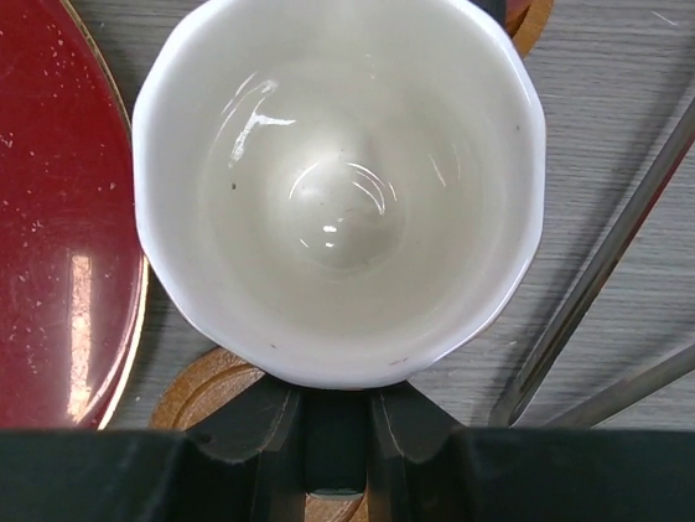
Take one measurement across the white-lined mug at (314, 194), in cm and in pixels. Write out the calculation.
Actual size ~ 7.5 cm
Edge pixels: (136, 194), (543, 194)
Size in the image = 543 - 136 = 407 px
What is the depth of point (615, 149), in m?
0.215
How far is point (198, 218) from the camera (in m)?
0.095
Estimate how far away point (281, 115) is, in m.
0.104
